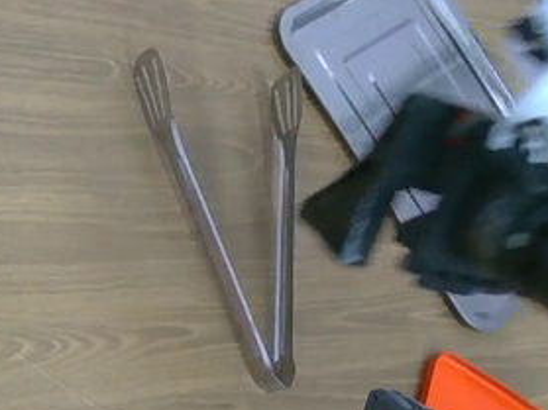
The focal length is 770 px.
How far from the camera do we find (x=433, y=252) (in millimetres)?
440

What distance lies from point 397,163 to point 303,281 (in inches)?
8.30

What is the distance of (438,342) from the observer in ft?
2.289

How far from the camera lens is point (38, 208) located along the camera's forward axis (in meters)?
0.516

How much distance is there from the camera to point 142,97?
0.604 metres

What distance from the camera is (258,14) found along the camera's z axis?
0.716 meters

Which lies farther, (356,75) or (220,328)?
(356,75)

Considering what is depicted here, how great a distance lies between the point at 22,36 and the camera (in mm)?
561

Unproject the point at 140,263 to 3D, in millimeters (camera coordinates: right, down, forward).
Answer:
(-96, 42, 547)

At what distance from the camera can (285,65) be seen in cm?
71.2

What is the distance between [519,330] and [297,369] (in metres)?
0.276

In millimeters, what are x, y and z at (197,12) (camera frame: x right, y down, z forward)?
(-67, -160, 672)

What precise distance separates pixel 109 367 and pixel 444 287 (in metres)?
0.221

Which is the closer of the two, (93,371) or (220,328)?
(93,371)

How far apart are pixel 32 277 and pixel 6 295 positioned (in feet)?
0.074

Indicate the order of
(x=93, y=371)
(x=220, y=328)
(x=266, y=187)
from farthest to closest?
(x=266, y=187), (x=220, y=328), (x=93, y=371)

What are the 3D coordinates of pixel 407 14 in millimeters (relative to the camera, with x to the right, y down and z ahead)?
(130, -188, 838)

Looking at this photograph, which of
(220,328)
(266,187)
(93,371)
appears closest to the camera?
(93,371)

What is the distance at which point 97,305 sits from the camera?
0.514 m

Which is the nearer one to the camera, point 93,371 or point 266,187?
point 93,371

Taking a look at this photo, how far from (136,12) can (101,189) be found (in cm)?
16.3

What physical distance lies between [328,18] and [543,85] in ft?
1.180

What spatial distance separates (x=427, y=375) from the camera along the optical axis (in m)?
0.673
